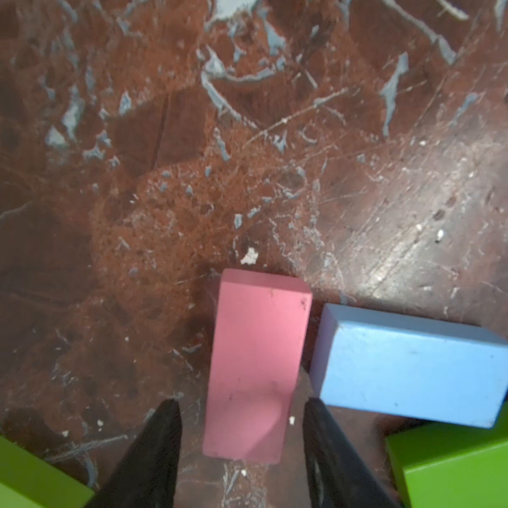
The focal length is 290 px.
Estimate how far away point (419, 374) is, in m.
0.092
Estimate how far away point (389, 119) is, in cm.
9.0
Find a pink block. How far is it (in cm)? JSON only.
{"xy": [264, 304], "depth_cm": 8.8}
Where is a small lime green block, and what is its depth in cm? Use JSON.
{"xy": [2, 477], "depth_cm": 10.7}
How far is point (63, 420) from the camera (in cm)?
11.4
